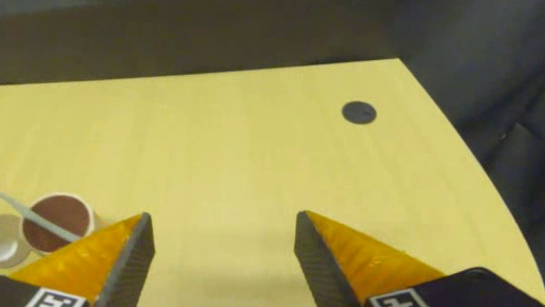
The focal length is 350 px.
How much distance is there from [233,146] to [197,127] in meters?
0.068

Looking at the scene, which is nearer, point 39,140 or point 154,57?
point 39,140

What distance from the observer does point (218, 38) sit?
19.92 inches

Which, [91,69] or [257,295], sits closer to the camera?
[257,295]

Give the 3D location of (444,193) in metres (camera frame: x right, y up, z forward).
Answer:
(0.214, -0.064, 0.394)

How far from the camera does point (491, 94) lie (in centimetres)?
64.8

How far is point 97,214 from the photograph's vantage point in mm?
371

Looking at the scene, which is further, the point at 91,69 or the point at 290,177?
the point at 91,69

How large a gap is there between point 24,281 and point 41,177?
39.6 centimetres

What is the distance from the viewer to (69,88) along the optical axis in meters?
0.552

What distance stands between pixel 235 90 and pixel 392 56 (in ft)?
0.935

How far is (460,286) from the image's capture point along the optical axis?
3.30 inches

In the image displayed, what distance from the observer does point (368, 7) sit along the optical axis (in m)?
0.479

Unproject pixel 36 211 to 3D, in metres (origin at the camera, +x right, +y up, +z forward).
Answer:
(-0.217, -0.073, 0.271)

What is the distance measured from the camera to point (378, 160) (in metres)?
0.438

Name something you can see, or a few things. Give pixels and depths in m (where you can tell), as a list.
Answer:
- desktop (206, 148): 0.455 m
- thin pale toothbrush handle (38, 218)

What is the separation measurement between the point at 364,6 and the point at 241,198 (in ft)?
1.195

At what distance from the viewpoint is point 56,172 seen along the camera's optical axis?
41.1cm
